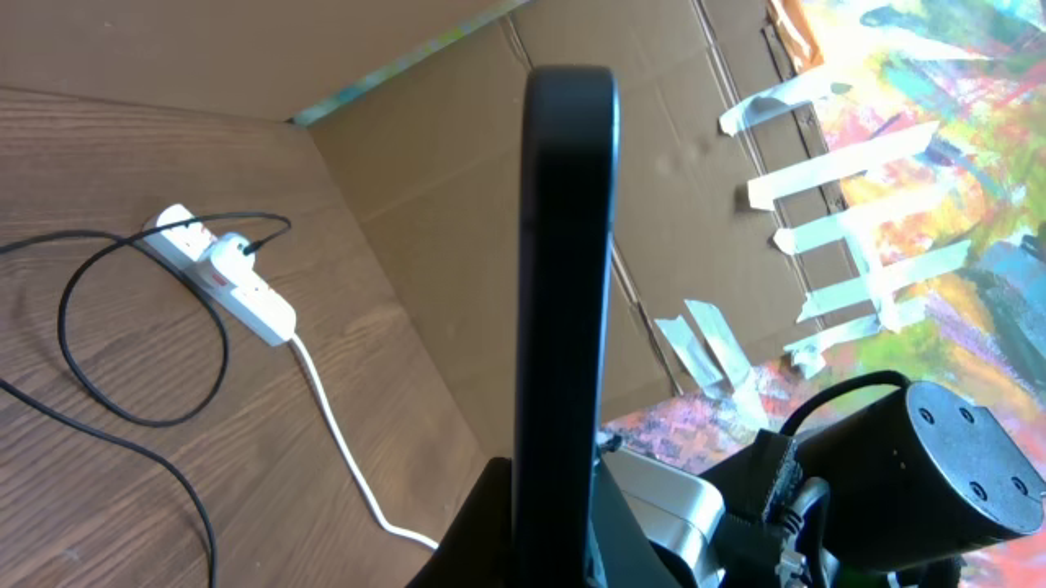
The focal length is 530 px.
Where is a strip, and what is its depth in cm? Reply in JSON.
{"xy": [902, 144], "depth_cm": 94.4}
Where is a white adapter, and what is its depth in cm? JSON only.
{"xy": [208, 260], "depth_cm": 58.7}
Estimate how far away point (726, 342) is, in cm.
106.1
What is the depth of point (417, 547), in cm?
79.2
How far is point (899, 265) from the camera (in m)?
0.993
